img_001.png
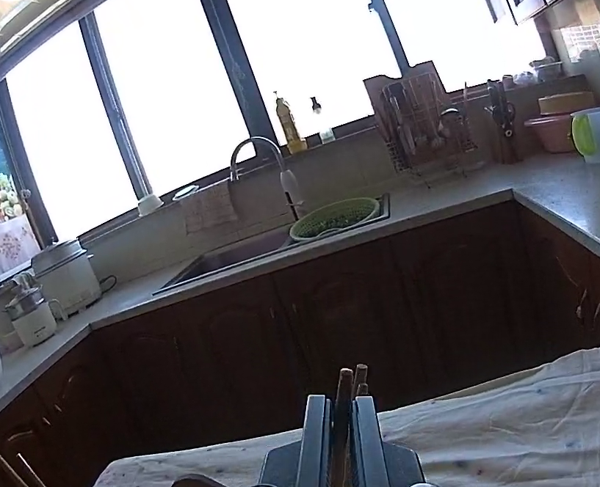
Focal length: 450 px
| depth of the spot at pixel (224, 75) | 1.9 m |
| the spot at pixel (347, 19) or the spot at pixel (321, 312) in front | the spot at pixel (321, 312) |
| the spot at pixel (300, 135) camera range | 1.7 m |
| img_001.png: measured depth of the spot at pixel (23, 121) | 2.1 m |
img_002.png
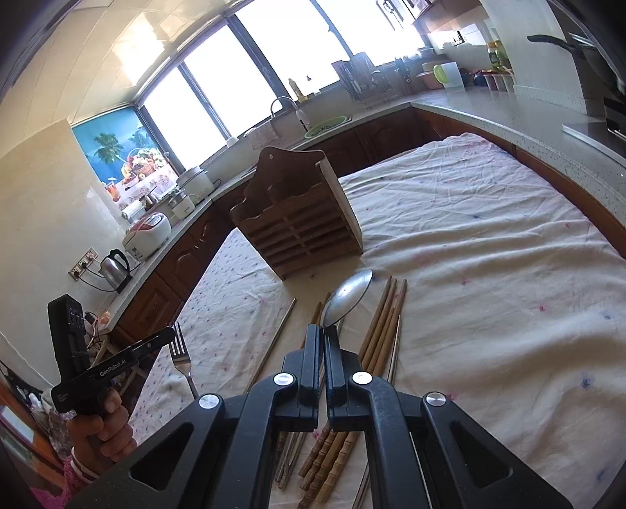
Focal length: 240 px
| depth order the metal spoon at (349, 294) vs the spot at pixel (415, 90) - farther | the spot at pixel (415, 90) |
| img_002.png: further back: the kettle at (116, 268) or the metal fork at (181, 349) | the kettle |
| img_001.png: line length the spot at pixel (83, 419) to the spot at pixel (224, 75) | 1.5 m |
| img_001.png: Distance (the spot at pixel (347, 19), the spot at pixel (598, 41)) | 1.0 m |
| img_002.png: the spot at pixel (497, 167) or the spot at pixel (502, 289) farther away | the spot at pixel (497, 167) |
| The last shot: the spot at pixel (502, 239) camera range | 0.2 m |
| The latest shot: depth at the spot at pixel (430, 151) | 0.5 m |
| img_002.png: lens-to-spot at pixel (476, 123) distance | 0.4 m |
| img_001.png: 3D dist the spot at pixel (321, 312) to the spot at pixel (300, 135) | 0.8 m |
